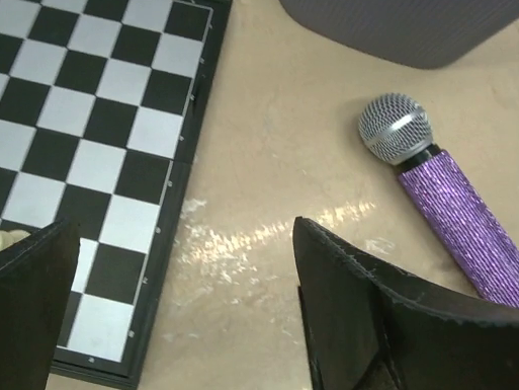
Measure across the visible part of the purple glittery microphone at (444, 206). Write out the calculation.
Physical size ~ 4.0 cm
Edge pixels: (427, 220), (472, 186)
Size in pixels = sqrt((472 - 427)**2 + (220 - 186)**2) = 56 px
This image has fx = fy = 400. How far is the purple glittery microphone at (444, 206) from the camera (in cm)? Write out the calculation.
Depth = focal length * physical size / size in pixels = 400 * 4.0 / 56 = 28.6 cm
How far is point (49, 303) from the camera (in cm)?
11.6
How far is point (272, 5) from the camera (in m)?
0.374
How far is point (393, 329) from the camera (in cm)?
7.1
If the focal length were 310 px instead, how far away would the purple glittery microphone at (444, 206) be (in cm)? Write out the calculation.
Depth = focal length * physical size / size in pixels = 310 * 4.0 / 56 = 22.1 cm
